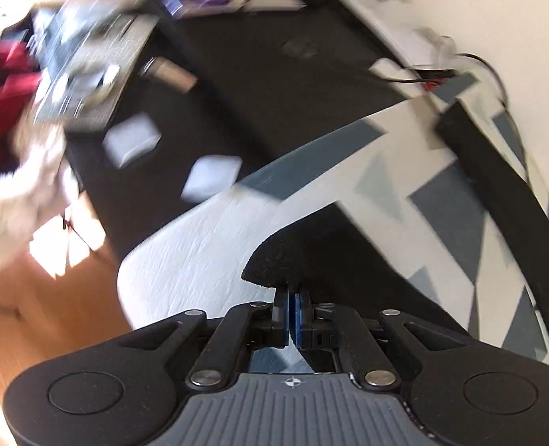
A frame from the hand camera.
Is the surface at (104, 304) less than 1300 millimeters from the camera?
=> yes
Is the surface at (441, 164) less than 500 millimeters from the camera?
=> yes
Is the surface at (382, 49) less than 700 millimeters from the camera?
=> yes
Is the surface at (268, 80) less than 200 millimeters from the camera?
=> no
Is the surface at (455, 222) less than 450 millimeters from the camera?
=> yes
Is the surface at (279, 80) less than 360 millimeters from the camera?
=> yes
